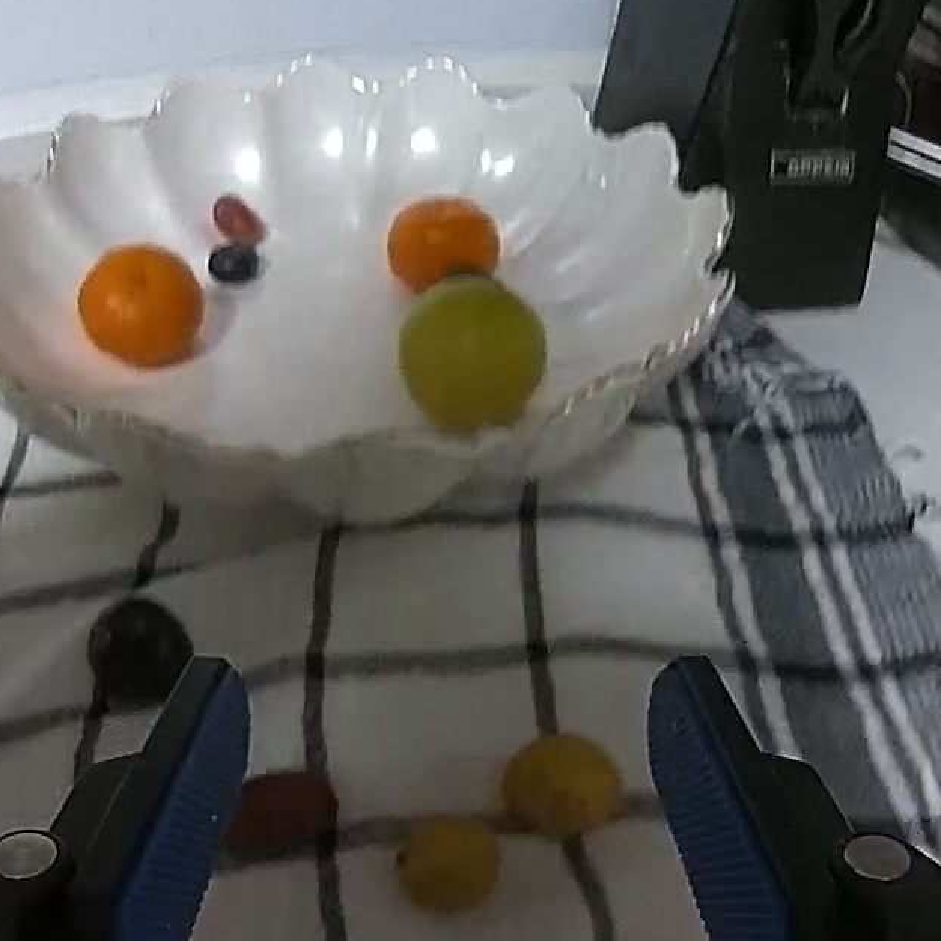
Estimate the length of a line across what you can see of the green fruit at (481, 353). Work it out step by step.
Real size ~ 4.6 cm
Edge pixels: (399, 353), (545, 353)
Apparent size = 545 - 399 = 146 px
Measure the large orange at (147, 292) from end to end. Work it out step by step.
Real size ~ 4.2 cm
Edge pixels: (119, 358), (165, 250)
Apparent size = sqrt((165 - 119)**2 + (358 - 250)**2) = 117 px
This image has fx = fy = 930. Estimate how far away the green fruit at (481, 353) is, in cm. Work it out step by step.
Distance from the camera = focal length * real size / apparent size = 930 * 4.6 / 146 = 29.3 cm
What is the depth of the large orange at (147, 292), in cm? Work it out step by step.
Distance from the camera = focal length * real size / apparent size = 930 * 4.2 / 117 = 33.4 cm
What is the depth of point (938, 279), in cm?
42.3
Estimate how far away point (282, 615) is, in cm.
25.7
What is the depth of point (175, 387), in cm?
32.4
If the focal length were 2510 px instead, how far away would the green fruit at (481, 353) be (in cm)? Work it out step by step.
Distance from the camera = focal length * real size / apparent size = 2510 * 4.6 / 146 = 79.1 cm
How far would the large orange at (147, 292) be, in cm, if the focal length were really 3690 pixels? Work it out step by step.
Distance from the camera = focal length * real size / apparent size = 3690 * 4.2 / 117 = 132.5 cm
